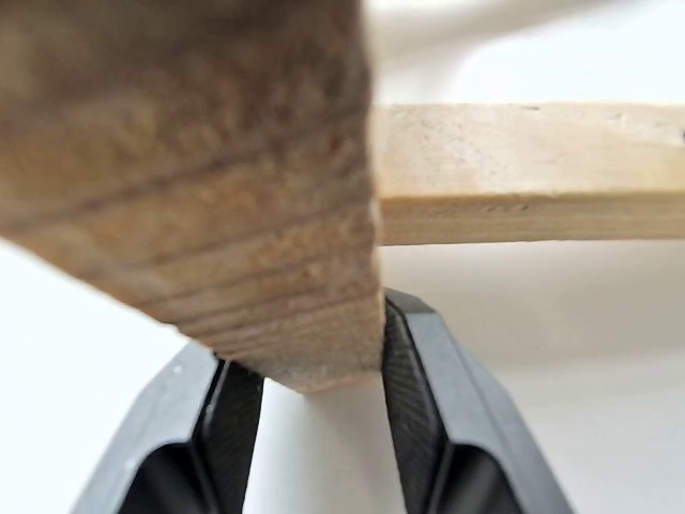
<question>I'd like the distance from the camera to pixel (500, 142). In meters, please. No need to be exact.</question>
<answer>Pixel (500, 142) sits about 0.08 meters away.</answer>
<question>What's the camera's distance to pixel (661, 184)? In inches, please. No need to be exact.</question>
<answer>It's 3 inches away.</answer>
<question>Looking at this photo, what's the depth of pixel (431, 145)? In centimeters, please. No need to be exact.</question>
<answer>About 8 centimeters from the camera.</answer>
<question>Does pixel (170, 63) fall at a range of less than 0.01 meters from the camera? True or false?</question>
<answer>false</answer>
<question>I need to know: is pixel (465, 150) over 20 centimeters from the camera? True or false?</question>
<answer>false</answer>
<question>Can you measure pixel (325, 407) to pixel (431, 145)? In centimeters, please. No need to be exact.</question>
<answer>Best guess: 8 centimeters.</answer>
